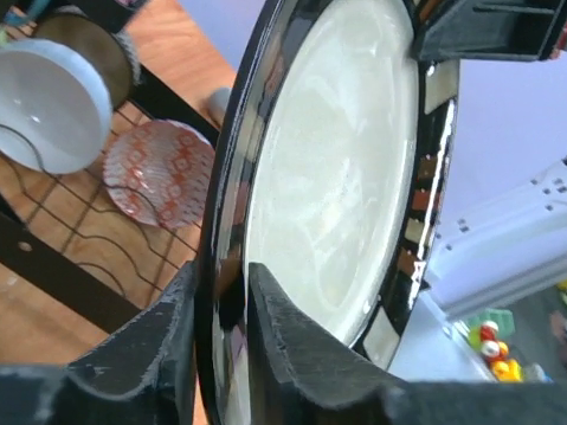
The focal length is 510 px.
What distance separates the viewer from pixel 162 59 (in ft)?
2.376

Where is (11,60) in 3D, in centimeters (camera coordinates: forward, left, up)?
(38.5, 21.8, 12.1)

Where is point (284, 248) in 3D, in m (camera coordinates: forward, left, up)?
(0.184, 0.000, -0.013)

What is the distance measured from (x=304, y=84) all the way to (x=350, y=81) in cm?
3.9

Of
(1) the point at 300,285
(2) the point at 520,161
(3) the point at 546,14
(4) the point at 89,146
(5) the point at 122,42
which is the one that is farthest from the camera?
(2) the point at 520,161

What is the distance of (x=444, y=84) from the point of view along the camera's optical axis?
0.866 feet

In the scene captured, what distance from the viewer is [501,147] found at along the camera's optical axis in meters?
0.874

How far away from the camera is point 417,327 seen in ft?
2.924

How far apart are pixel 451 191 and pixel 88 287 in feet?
2.349

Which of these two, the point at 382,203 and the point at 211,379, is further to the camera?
the point at 382,203

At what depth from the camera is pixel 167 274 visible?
20.30 inches

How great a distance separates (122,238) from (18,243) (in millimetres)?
153

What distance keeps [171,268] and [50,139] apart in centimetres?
17.5

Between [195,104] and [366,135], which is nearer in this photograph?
[366,135]

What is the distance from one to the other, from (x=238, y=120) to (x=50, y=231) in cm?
38.2

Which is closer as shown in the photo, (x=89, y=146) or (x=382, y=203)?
(x=382, y=203)

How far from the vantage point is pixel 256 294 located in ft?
0.363

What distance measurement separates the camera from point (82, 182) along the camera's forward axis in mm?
495

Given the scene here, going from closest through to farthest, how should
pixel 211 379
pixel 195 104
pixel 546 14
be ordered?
pixel 211 379 < pixel 546 14 < pixel 195 104

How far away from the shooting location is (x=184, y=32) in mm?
815

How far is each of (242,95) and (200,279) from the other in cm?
4.4

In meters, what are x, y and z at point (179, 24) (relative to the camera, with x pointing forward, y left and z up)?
(0.814, 0.170, 0.306)

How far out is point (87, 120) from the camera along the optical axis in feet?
1.349
